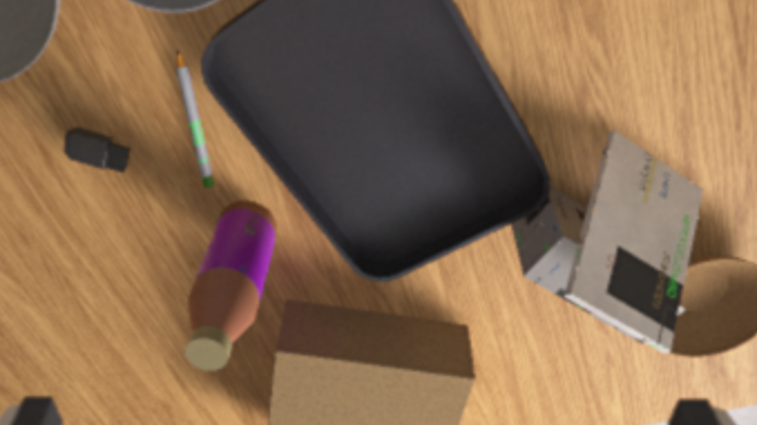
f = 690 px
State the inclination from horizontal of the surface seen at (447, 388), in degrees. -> about 1 degree
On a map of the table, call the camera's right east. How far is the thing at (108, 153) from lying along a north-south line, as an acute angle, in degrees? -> about 73 degrees
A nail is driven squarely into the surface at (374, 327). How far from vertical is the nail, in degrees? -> about 90 degrees
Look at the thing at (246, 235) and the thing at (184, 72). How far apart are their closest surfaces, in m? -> about 0.023 m
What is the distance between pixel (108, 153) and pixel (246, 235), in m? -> about 0.134 m
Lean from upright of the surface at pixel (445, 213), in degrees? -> about 90 degrees
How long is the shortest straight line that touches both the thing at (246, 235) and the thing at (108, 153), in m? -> about 0.087 m
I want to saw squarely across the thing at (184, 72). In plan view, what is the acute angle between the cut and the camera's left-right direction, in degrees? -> about 5 degrees
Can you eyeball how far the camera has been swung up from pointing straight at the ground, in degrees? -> about 32 degrees
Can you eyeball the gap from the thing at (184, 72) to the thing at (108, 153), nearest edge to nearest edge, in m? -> about 0.054 m
